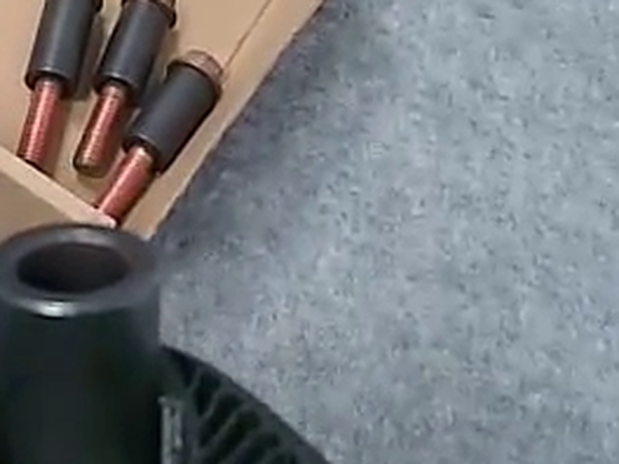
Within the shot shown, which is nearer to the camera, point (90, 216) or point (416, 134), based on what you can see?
point (90, 216)

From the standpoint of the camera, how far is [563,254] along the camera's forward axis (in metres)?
0.431

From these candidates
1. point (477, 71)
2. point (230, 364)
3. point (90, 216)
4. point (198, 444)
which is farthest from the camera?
point (477, 71)

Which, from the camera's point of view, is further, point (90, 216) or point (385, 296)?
point (385, 296)

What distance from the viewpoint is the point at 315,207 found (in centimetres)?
38.8

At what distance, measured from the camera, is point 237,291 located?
0.363 m

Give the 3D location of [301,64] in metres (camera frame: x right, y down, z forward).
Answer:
(-0.003, -0.064, 0.407)

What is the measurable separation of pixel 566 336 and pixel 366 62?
127mm

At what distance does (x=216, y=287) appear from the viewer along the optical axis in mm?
360

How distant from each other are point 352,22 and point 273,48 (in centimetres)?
8.7

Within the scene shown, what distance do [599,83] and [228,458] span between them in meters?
0.383

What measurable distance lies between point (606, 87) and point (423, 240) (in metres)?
0.119

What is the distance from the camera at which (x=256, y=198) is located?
379 mm

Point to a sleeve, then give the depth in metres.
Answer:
(76, 350), 0.114 metres

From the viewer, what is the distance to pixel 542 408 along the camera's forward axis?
0.405 meters

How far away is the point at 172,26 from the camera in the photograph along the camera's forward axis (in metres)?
0.373

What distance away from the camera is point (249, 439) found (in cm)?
11.6

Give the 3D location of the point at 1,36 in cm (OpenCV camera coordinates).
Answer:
(-10.4, -6.7, 35.0)
